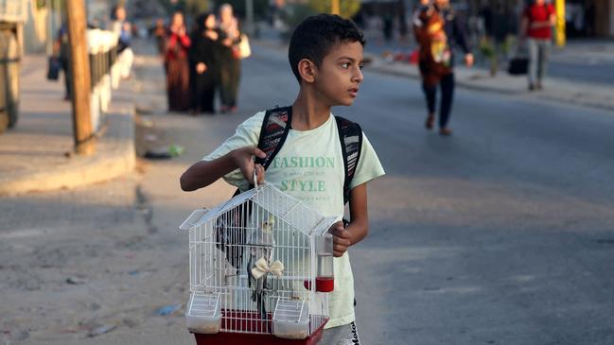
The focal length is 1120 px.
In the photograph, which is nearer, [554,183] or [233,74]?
[554,183]

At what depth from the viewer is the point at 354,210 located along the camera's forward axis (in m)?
3.56

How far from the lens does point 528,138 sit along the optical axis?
45.1ft

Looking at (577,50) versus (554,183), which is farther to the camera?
(577,50)

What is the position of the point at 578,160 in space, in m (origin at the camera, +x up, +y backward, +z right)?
(0.13, -11.61, 2.81)

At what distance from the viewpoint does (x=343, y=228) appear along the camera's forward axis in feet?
10.4

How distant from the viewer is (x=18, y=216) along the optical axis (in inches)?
349

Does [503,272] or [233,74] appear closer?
[503,272]

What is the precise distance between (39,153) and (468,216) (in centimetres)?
530

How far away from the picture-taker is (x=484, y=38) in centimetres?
3397

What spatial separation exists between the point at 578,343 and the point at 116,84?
18039 millimetres

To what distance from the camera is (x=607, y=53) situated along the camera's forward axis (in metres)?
36.5

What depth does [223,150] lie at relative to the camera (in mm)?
3420

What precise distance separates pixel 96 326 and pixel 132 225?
2.78 m

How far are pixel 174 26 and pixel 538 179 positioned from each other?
33.9ft

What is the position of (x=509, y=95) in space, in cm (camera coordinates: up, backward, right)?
(141, -2066, 373)

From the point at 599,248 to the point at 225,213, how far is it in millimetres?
4775

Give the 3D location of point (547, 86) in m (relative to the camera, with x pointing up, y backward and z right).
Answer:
(1.68, -21.80, 4.68)

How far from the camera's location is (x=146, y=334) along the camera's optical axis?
565 centimetres

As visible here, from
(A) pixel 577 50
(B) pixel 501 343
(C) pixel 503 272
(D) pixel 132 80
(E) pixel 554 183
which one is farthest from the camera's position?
(A) pixel 577 50

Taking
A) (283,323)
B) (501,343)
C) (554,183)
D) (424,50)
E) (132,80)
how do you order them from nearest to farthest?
(283,323)
(501,343)
(554,183)
(424,50)
(132,80)

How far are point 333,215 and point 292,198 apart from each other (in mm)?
356

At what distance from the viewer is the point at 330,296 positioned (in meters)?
3.42
